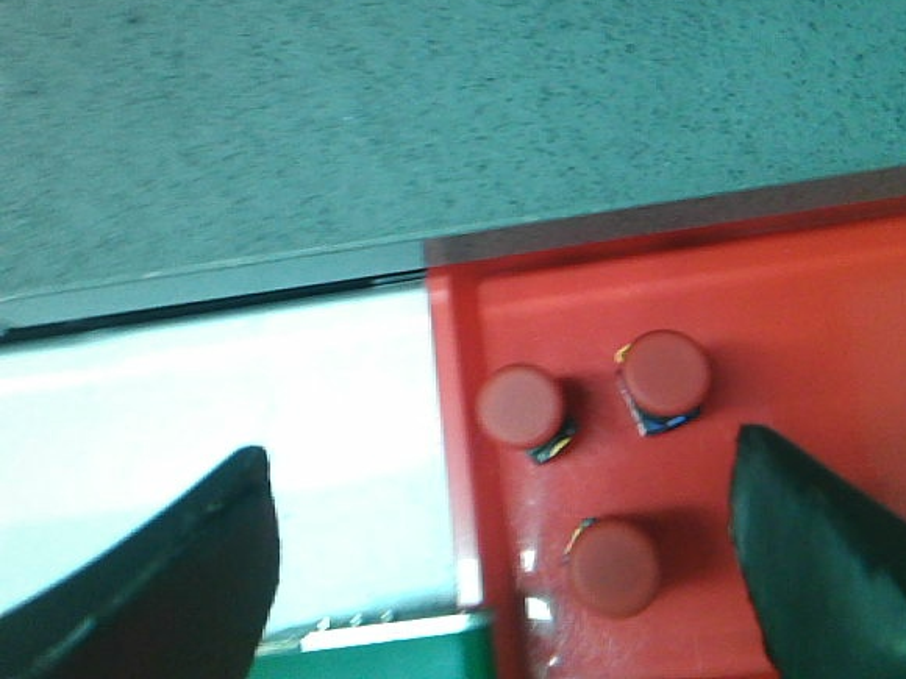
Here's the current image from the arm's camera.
How far does the hand need to go straight ahead to be even with the red button at (522, 401)?
a: 35.5 inches
b: 7.5 inches
c: 77.2 inches
d: 16.3 inches
b
How far am I from the red tray at (848, 334), measured at the fingertips?
a: 6.8 inches
b: 24.5 inches
c: 12.9 inches
d: 3.6 inches
c
Would the tool's pointing direction hit within 1.6 inches of the red button at (522, 401)?
a: Yes
b: No
b
